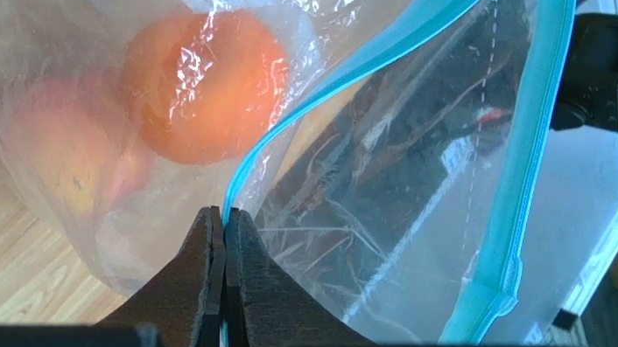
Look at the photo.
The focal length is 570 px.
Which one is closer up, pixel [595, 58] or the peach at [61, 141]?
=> I'd say the peach at [61, 141].
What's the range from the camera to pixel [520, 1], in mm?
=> I'd say 577 millimeters.
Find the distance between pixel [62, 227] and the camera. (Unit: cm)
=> Around 31.9 centimeters.
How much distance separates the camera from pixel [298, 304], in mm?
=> 88 millimeters.
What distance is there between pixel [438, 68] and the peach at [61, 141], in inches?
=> I get 13.8 inches.
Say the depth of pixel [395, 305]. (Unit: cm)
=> That's 57.3 centimeters.
